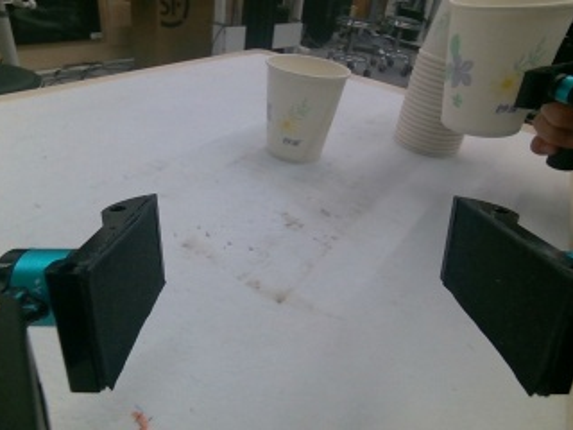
How far from the camera would you say pixel 393,67 is in cm? Leave out the unit.
340.7
The held cup at 496,61 vs pixel 283,106: is the first one nearer the camera? Answer yes or no.
Yes.
I need the actual distance from pixel 410,411 to the held cup at 496,61, not the on-screen one. Use cm. Leave out the unit.
20.6
Quick one: depth of pixel 412,18 in cm? Leave out the unit.
349.3
